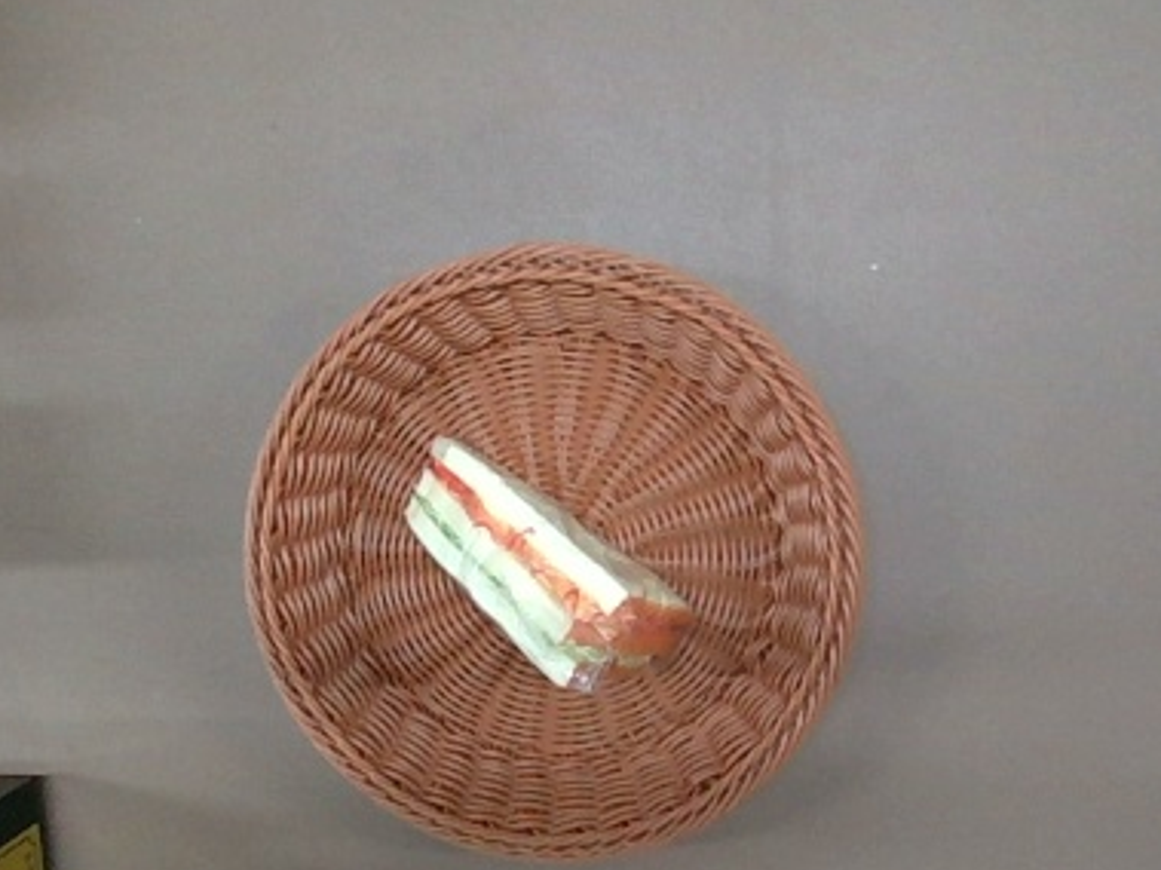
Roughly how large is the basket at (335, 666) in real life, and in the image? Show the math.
True size ≈ 29.2 cm
Edge pixels: (246, 551), (862, 551)
Size in pixels = 862 − 246 = 616 px
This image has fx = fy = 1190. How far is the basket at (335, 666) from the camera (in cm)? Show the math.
Depth = focal length × true size / size in pixels = 1190 × 29.2 / 616 = 56.4 cm
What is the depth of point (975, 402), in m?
0.602
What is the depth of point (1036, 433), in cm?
60.5
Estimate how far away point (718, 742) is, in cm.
60.1
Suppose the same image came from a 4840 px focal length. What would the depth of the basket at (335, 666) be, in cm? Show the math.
Depth = focal length × true size / size in pixels = 4840 × 29.2 / 616 = 229.4 cm
